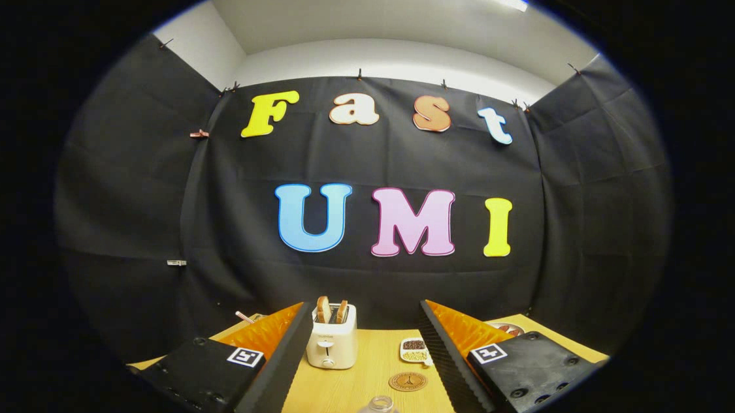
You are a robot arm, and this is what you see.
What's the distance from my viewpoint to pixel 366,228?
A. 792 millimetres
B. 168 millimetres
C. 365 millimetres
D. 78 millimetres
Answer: A. 792 millimetres
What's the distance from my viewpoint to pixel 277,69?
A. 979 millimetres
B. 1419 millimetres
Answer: A. 979 millimetres
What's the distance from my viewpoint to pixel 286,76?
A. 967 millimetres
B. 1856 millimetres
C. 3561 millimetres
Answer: A. 967 millimetres
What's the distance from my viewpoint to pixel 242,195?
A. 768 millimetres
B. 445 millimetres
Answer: A. 768 millimetres
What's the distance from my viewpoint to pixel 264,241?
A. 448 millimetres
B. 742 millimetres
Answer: B. 742 millimetres
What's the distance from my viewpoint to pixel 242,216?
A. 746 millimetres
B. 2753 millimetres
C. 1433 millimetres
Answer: A. 746 millimetres
